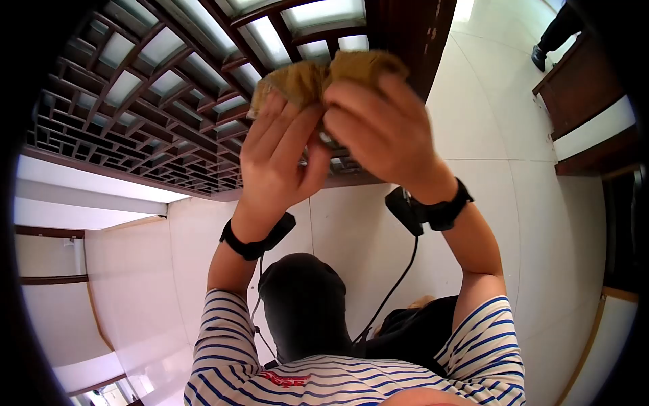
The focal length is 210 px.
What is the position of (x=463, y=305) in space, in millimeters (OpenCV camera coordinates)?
(192, 128, 237)

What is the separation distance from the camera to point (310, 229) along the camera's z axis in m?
0.716

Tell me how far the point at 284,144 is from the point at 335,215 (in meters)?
0.553

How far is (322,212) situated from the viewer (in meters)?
0.708

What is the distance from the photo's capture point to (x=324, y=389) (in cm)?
16.9

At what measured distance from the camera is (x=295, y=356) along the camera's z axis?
33.2 cm

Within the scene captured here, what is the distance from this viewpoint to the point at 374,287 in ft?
2.237

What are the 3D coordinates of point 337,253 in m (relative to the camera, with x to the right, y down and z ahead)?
(0.023, 0.121, 0.707)

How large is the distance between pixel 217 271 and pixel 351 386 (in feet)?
0.801

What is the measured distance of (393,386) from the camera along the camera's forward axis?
182mm

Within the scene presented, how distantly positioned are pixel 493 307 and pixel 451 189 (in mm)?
169

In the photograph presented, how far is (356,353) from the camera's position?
1.432 feet

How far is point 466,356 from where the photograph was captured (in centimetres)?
18.2

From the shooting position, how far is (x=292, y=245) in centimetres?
72.4

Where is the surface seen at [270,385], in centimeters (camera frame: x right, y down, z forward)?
(-6.8, 18.7, 16.9)
